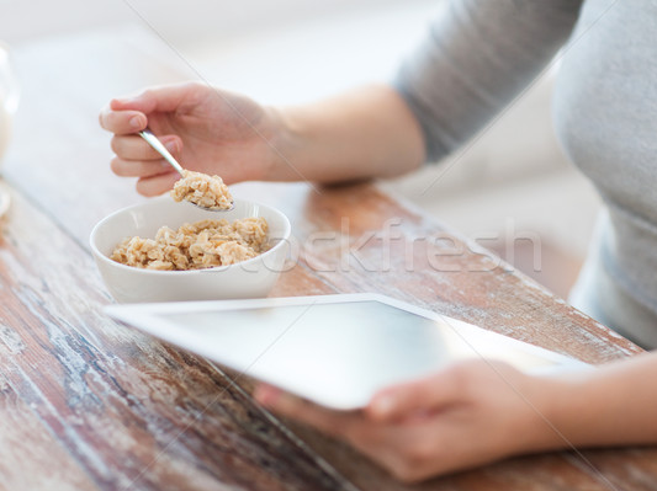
What length does the cereal in bowl seen at (196, 245) have?
(A) 10.3 centimetres
(B) 21.3 centimetres
Answer:
A
What would the white ceramic bowl seen at (186, 281) measure tip to tip?
(A) 12.4 centimetres
(B) 20.4 centimetres
Answer:
A
what's the real distance the white ceramic bowl seen at (186, 281) to the cereal in bowl seen at (196, 245)
(A) 3.7 centimetres
(B) 2.5 centimetres
Answer:
A
